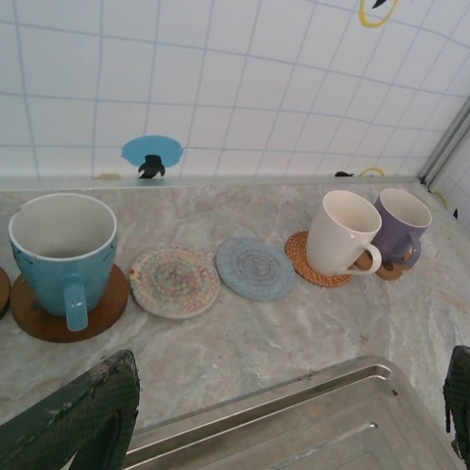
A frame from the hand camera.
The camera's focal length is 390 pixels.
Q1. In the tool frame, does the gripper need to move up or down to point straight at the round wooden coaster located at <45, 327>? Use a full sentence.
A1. To aim directly at the round wooden coaster located at <45, 327>, the end effector must shift, in its own frame, down.

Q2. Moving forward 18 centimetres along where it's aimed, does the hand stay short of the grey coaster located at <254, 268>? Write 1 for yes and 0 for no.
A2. 1

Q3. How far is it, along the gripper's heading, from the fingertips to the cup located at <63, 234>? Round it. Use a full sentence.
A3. Along the tool axis, the cup located at <63, 234> sits beyond the tool tip by 25 centimetres.

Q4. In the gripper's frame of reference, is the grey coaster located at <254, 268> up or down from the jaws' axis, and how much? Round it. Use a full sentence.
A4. For the arm to point straight at the grey coaster located at <254, 268>, its up/down shift in gripper coordinates is 20 centimetres down.

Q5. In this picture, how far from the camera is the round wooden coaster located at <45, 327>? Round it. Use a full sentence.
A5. Measured from the camera, the round wooden coaster located at <45, 327> is 36 centimetres away.

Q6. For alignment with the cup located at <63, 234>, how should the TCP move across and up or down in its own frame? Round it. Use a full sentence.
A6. To center the cup located at <63, 234> on the tool axis, the gripper moves 22 centimetres left and 9 centimetres down.

